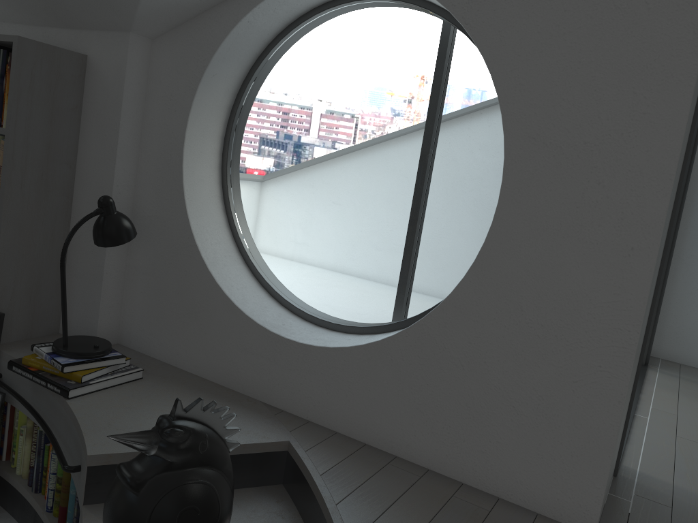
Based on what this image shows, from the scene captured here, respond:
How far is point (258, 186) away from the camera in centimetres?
2289

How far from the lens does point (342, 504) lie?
1.88m

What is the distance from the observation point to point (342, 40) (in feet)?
106

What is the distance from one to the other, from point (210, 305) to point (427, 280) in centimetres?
3707

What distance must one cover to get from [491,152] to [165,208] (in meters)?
37.3

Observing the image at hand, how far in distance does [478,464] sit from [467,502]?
15cm

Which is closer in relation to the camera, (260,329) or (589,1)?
(589,1)

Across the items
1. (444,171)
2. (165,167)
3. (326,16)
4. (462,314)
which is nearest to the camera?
(462,314)

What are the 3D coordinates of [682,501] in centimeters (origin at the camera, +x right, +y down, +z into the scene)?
(125, 97, 226)

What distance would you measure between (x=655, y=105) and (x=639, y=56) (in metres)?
0.16

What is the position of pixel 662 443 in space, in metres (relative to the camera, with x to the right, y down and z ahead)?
(1.46, 0.93, 2.81)

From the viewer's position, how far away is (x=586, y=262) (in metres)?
1.91

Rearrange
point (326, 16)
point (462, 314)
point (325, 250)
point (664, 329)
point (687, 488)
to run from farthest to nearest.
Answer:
point (325, 250)
point (326, 16)
point (664, 329)
point (687, 488)
point (462, 314)

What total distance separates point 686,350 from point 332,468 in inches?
136

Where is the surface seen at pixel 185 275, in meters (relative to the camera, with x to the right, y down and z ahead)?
(-0.75, 0.15, 2.76)

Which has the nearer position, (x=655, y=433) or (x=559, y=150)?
(x=559, y=150)

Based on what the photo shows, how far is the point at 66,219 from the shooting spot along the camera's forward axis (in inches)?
115

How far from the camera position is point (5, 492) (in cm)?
267

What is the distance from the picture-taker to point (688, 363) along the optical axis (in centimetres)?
443

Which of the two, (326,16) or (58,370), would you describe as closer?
(58,370)

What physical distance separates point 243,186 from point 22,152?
795 inches

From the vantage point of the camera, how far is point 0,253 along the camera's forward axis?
8.72 feet

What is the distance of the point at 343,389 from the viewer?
2.37m
